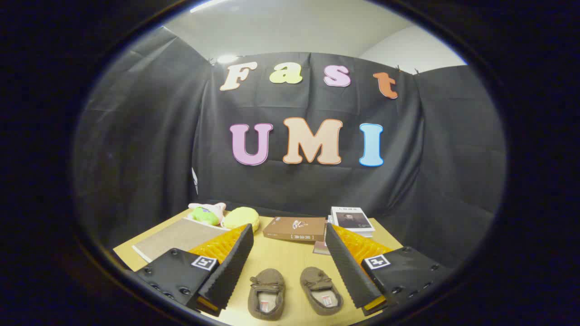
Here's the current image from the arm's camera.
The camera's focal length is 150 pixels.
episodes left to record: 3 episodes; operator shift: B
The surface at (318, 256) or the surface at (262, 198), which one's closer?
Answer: surface at (318, 256)
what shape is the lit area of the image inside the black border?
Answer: roughly oval
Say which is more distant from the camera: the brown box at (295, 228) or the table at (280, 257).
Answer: brown box
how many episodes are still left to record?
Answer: 3 episodes
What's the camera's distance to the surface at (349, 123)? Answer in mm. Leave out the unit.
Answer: 855
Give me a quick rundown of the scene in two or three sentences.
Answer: A two-jaw gripper reaches over a light wooden table in front of black curtains with large colorful letters on them. A pair of brown shoes sits near the front, with a brown box, soft-looking green and yellow items and a white boxy item or book stack further back.
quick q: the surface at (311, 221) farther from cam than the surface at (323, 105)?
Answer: no
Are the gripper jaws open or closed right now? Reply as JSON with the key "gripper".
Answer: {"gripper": "open"}
